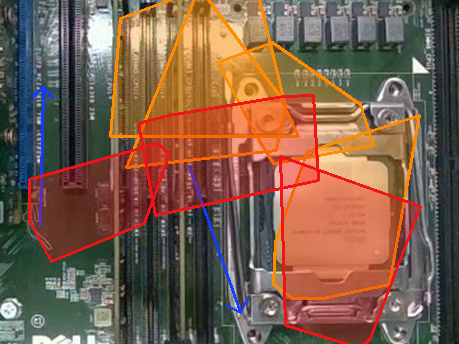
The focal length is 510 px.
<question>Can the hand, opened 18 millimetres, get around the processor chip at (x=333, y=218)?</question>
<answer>no</answer>
